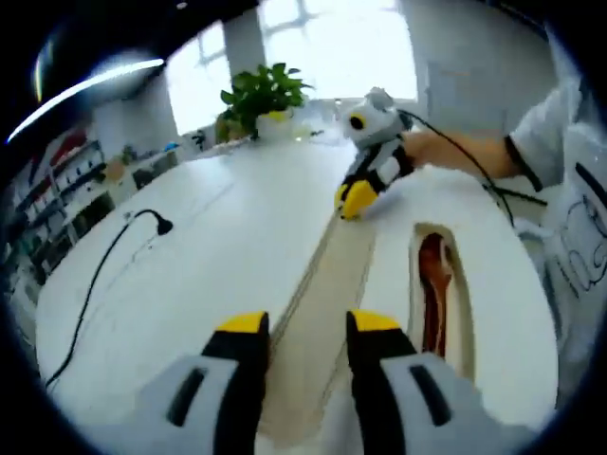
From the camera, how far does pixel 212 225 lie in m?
0.30

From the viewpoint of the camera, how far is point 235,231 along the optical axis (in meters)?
0.27

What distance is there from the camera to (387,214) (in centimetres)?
26.2

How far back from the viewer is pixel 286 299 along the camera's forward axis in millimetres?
174

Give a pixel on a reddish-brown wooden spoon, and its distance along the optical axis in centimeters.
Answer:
[435,288], 13.6 centimeters

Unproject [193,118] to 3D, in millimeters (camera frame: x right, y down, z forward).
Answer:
(-2051, -1916, 2714)

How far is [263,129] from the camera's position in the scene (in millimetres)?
740

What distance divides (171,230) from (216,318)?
0.23 meters

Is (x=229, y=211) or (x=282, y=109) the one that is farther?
(x=282, y=109)

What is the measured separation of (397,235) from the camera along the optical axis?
8.86 inches

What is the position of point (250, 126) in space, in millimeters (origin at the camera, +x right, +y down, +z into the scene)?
(-252, -436, 772)

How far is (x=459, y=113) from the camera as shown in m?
1.32

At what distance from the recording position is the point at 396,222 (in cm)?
24.7

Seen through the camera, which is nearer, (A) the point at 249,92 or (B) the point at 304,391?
(B) the point at 304,391

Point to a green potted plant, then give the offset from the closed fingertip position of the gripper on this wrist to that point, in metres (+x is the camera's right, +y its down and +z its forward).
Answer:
(263, 94), offset (-0.184, -0.595, 0.554)

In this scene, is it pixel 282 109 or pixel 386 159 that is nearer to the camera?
pixel 386 159

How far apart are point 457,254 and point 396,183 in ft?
0.71

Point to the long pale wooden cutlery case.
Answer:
(331, 275)

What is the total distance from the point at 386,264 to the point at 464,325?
0.340 feet

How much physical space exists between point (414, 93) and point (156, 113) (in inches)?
181.18
